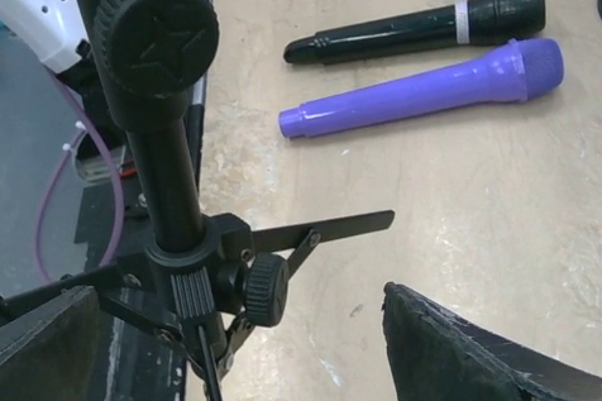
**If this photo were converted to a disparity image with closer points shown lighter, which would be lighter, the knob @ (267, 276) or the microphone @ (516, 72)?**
the knob

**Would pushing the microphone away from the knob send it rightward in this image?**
yes

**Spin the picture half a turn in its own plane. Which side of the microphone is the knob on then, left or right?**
right

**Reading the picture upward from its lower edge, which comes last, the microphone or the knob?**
the microphone

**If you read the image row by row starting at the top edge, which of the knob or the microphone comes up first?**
the microphone

